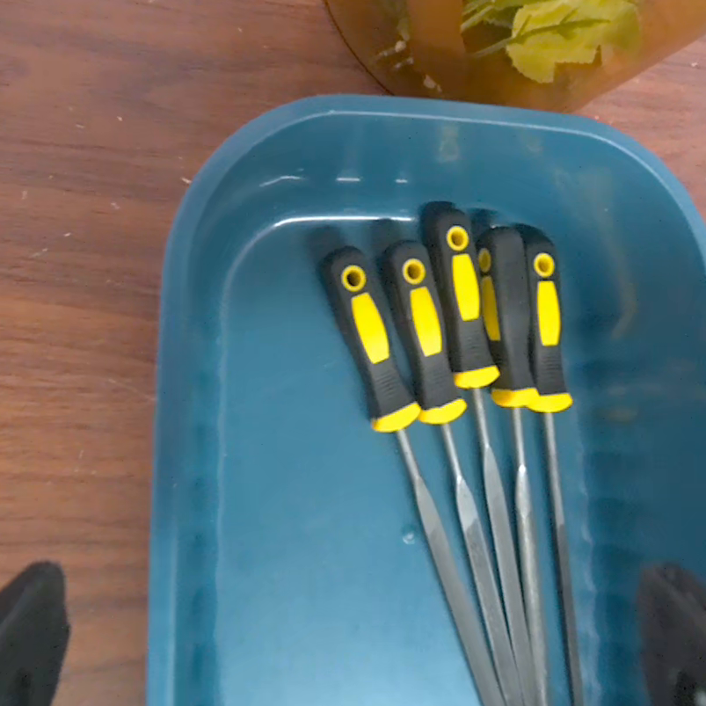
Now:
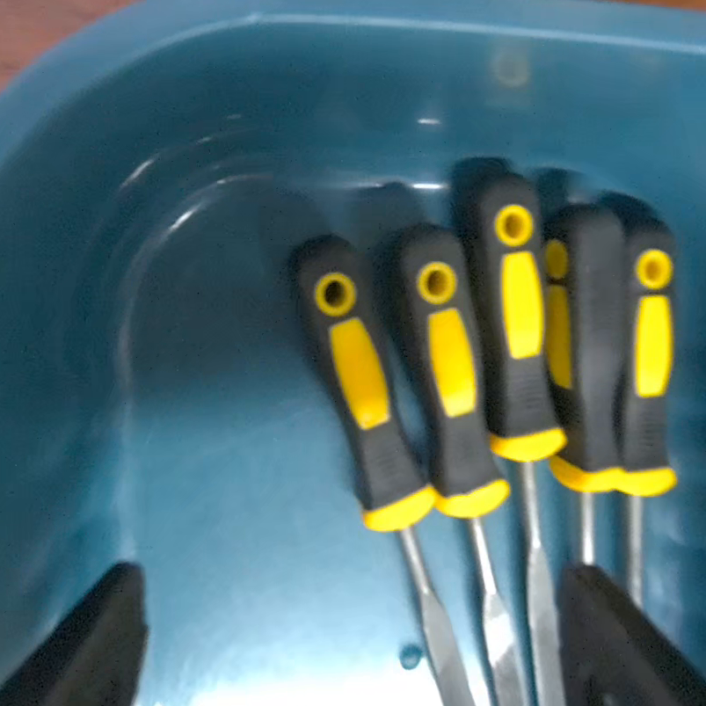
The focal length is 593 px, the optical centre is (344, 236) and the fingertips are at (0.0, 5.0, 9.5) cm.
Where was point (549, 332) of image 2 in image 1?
[483, 304]
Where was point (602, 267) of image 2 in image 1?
[512, 263]
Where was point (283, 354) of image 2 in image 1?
[321, 322]
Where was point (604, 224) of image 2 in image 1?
[511, 236]
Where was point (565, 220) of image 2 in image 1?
[488, 236]
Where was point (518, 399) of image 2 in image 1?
[467, 347]
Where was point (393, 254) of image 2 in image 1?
[386, 255]
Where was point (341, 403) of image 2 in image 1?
[358, 351]
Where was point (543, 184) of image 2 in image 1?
[475, 218]
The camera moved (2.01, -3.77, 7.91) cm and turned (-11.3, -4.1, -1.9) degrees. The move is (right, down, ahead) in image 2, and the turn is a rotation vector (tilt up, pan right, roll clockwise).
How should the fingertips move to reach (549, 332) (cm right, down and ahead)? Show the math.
Match in image 1: (483, 304)
Lens distortion: small
With the camera's turn undone = (483, 304) rotated by (11.3, 4.1, 1.9) degrees = (528, 192)
Disparity in y = 192 - 332 = -140 px
Pixels from centre = 192 - 236 = -44 px
Depth = (focal length * move down - pixels from centre * move ahead) / disparity = (593 * (-3.77) - (-44) * 7.91) / (-140) = (-2235.61 - (-348.04)) / (-140) = -1887.57 / (-140) = 13.5 cm
Right of the camera ≈ 4.7 cm
Down from the camera ≈ 2.0 cm
Offset = (right, down, depth) - fingertips = (4.7, 2.0, 13.5) - (0.0, 5.0, 9.5) = (4.7, -3.0, 4.0) cm
Between the fingers? no
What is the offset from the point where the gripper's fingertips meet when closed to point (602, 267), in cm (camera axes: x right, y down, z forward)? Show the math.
Match in image 1: (512, 263)
Lens distortion: small
With the camera's turn undone = (512, 263) rotated by (11.3, 4.1, 1.9) degrees = (562, 151)
Disparity in y = 151 - 267 = -116 px
Pixels from centre = 151 - 236 = -85 px
Depth = (focal length * move down - pixels from centre * move ahead) / disparity = (593 * (-3.77) - (-85) * 7.91) / (-116) = (-2235.61 - (-672.35)) / (-116) = -1563.26 / (-116) = 13.5 cm
Right of the camera = (x - centre x) * depth / focal length = (602 - 344) * 13.5 / 593 = 5.9 cm
Down from the camera = (y - centre y) * depth / focal length = (267 - 236) * 13.5 / 593 = 0.7 cm
Offset = (right, down, depth) - fingertips = (5.9, 0.7, 13.5) - (0.0, 5.0, 9.5) = (5.9, -4.3, 4.0) cm
Between the fingers? no
